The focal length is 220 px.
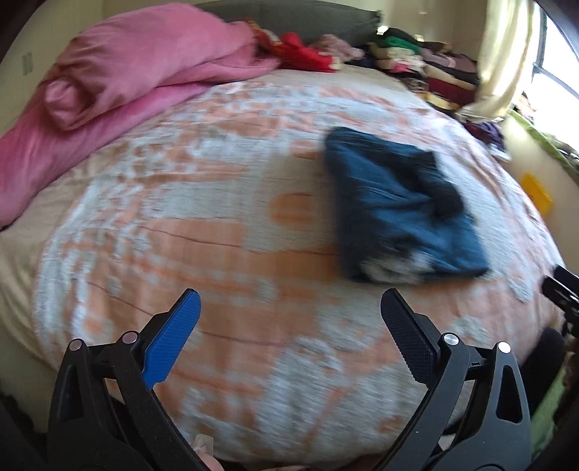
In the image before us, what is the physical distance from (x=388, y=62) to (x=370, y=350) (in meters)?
1.89

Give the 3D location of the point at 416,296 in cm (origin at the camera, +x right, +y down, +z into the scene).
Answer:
(11.4, 5.6, 17.3)

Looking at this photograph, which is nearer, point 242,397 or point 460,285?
point 242,397

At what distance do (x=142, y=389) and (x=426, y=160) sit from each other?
0.27m

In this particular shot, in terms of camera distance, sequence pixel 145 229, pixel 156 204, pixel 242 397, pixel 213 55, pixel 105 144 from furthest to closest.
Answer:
pixel 213 55 → pixel 105 144 → pixel 156 204 → pixel 145 229 → pixel 242 397

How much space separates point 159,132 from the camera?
0.31 meters

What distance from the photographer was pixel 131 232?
0.18 meters

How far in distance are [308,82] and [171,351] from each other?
824 millimetres

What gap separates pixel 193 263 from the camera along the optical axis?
173mm

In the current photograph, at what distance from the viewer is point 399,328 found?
86mm

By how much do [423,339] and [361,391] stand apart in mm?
102

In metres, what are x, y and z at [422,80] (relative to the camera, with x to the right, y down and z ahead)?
(0.999, -1.153, 1.148)

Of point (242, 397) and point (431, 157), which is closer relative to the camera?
point (242, 397)

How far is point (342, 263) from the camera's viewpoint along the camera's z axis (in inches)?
6.54

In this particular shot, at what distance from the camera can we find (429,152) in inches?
7.83

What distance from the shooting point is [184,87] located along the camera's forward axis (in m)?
0.46

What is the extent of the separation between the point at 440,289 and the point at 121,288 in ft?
0.97

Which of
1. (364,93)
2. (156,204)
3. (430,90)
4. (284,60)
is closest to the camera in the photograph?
(156,204)

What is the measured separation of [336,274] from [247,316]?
0.08 m

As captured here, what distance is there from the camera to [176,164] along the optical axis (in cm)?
26.3

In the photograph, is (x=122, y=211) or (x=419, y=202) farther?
(x=122, y=211)

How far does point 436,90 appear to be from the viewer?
118.1 centimetres

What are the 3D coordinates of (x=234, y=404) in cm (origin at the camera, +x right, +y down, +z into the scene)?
(-3.8, 11.9, 12.1)
